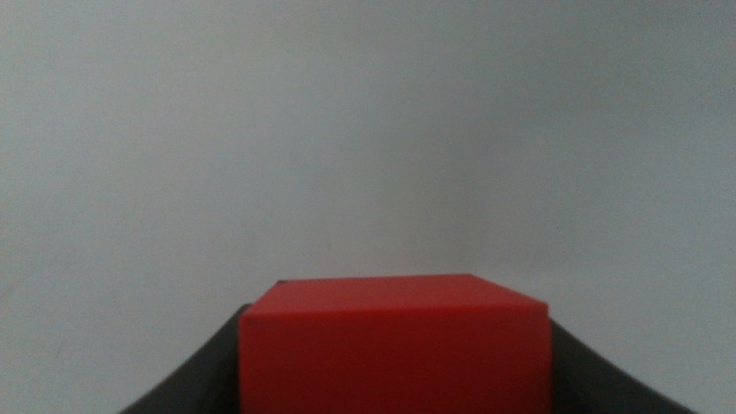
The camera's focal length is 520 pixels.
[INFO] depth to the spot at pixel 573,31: 18.6 cm
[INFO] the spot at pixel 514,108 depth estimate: 18.6 cm
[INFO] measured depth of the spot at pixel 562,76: 18.6 cm
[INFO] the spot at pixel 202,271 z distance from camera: 17.9 cm
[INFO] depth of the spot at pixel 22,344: 17.5 cm
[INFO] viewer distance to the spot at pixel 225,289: 18.0 cm
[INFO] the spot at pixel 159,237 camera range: 17.9 cm
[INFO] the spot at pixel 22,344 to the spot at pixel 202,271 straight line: 6.4 cm
